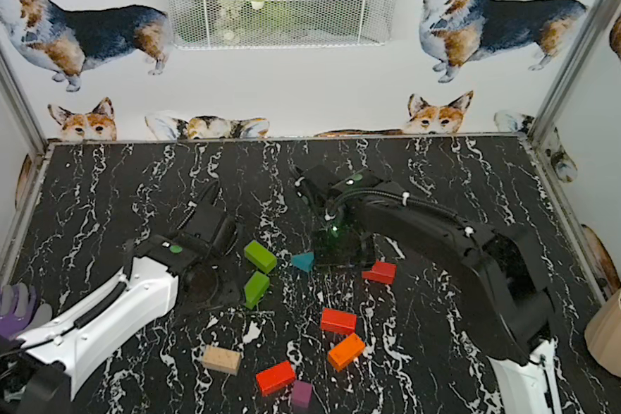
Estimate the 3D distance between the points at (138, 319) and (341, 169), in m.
0.724
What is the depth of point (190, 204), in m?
0.717
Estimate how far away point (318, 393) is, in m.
0.868
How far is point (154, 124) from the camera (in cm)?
126.2
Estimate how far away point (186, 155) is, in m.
1.225
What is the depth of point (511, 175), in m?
1.174
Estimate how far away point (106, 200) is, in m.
1.135
